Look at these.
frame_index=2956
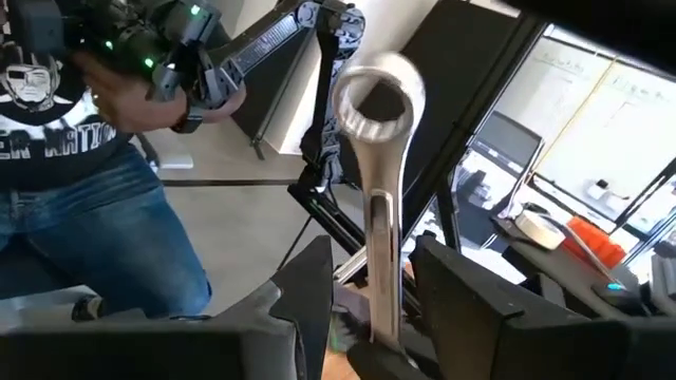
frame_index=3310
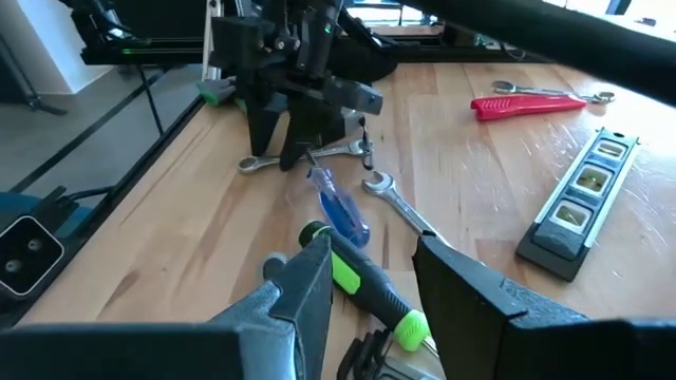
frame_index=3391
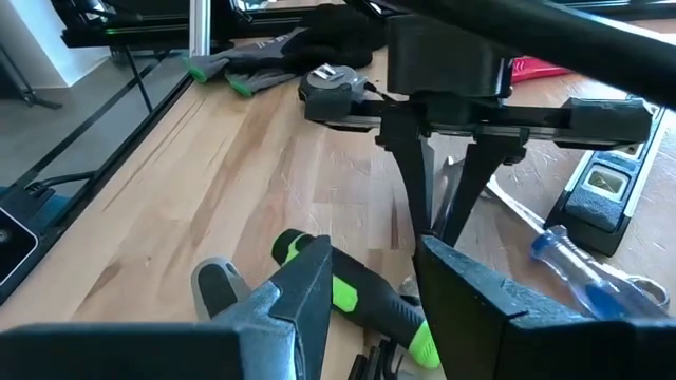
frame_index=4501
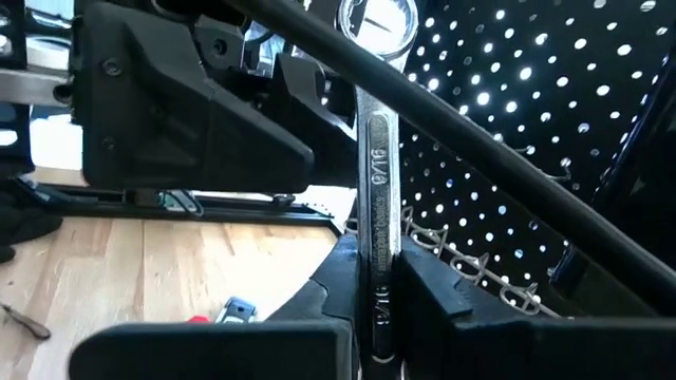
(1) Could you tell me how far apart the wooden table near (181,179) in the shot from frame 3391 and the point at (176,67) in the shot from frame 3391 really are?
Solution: 2.45 metres
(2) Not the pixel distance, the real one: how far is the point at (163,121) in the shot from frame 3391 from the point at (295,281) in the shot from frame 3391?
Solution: 0.35 metres
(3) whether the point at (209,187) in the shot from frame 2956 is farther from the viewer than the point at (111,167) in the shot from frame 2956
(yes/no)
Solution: Yes
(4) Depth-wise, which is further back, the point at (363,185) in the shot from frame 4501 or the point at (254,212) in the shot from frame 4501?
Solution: The point at (254,212) in the shot from frame 4501
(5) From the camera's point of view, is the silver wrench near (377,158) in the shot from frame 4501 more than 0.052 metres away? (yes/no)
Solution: Yes
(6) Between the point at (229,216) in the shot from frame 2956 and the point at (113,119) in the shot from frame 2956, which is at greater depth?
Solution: The point at (229,216) in the shot from frame 2956
